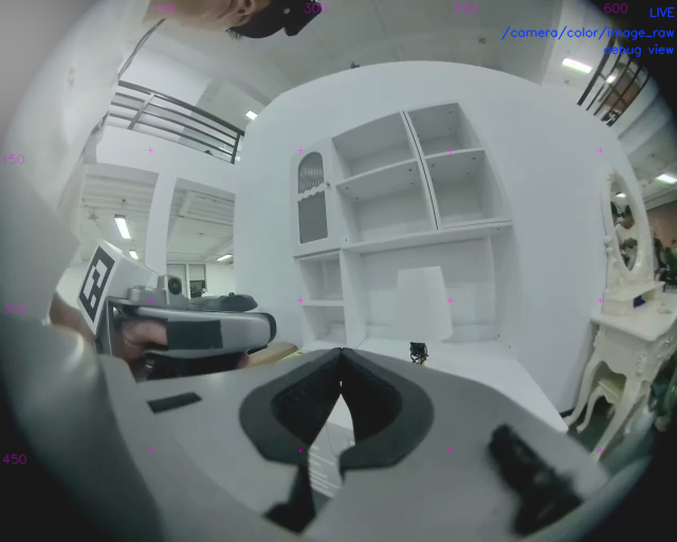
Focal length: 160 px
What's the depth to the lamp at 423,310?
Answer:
Somewhere near 34.1 cm.
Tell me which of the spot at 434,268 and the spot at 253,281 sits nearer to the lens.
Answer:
The spot at 434,268 is nearer the lens.
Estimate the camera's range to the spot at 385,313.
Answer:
Its depth is about 87.4 cm.
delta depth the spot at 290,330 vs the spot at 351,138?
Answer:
Roughly 45.3 cm farther from the camera.
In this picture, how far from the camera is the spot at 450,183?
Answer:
Its depth is about 69.9 cm.
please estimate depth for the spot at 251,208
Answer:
155.9 cm from the camera.
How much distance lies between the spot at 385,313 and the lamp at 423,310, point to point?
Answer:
I'd say 56.0 cm.
